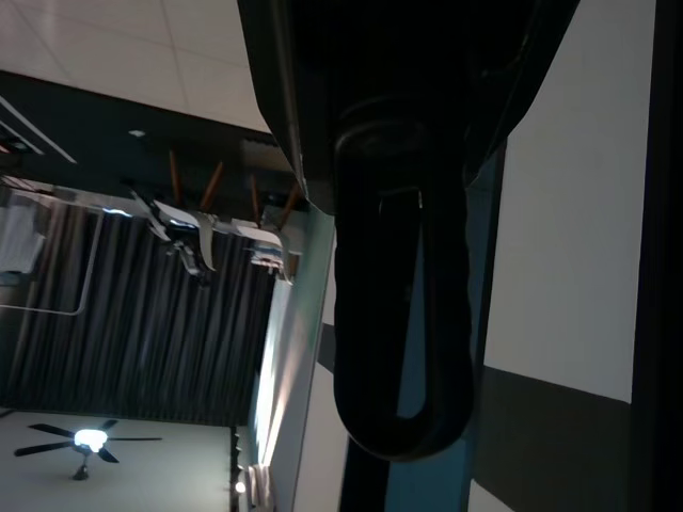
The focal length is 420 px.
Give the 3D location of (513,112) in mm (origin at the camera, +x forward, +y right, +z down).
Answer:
(75, 30, -26)

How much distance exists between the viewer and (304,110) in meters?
0.067

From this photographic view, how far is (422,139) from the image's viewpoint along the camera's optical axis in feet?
0.202

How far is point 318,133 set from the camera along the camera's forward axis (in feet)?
0.228

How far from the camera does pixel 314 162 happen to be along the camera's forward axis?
0.075 metres

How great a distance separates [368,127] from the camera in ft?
0.210

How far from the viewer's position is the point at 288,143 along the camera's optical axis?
0.243 feet

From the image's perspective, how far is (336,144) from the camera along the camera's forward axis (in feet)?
0.227

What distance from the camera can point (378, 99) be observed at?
2.39 inches

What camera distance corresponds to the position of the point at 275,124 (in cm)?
7.3
